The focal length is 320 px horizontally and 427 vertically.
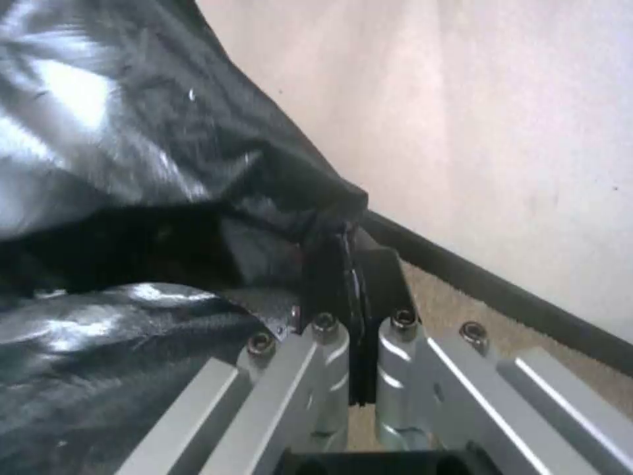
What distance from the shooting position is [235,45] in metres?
0.476

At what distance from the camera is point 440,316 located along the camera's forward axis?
0.554 m

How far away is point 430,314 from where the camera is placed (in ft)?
1.825

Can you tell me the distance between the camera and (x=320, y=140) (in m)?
0.531
